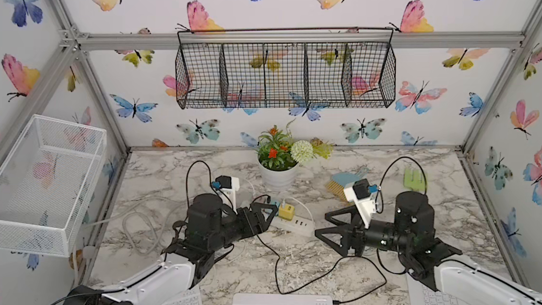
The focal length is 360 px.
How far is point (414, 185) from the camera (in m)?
1.136
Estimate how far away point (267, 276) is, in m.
0.941
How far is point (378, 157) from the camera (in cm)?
122.4
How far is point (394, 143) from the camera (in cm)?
127.3
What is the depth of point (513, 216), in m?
1.041
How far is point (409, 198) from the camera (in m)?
0.676
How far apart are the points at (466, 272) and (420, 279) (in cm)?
8.8
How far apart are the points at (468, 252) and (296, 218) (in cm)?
47.8
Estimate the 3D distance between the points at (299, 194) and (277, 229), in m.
0.144
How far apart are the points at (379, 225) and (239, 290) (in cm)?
40.4
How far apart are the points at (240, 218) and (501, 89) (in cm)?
86.5
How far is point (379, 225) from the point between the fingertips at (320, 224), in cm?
12.7
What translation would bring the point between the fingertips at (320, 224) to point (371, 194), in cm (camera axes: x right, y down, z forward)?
9.4, -6.8, -7.1
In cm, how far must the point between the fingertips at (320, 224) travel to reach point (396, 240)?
16.9
